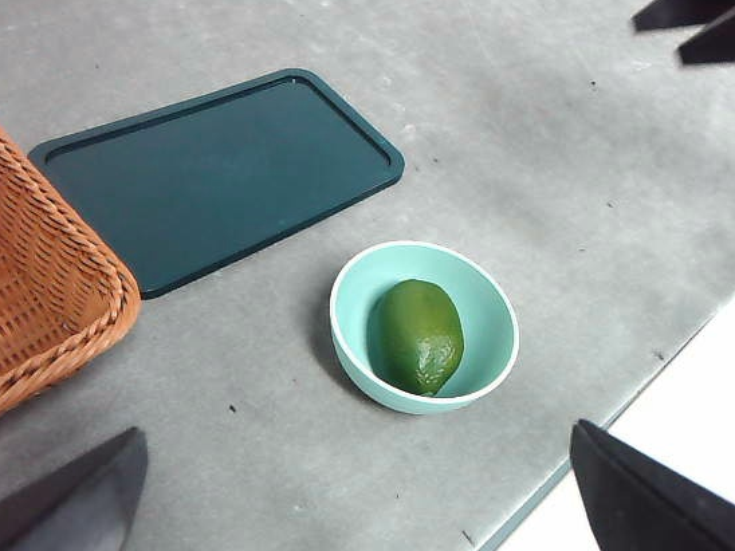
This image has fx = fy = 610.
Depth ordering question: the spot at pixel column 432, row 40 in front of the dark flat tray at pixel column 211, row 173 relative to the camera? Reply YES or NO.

NO

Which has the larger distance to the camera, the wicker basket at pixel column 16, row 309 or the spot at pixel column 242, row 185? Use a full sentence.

Seen from the camera, of the wicker basket at pixel column 16, row 309 and the spot at pixel column 242, row 185 the further one is the spot at pixel column 242, row 185.

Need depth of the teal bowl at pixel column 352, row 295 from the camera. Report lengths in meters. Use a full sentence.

Seen from the camera, the teal bowl at pixel column 352, row 295 lies at a depth of 0.409 m.

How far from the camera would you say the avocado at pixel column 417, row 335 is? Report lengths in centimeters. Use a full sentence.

Seen from the camera, the avocado at pixel column 417, row 335 lies at a depth of 38.1 cm.

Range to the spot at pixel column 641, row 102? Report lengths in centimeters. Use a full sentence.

The distance between the lens and the spot at pixel column 641, row 102 is 69.5 cm.

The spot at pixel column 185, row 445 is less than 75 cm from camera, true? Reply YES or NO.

YES

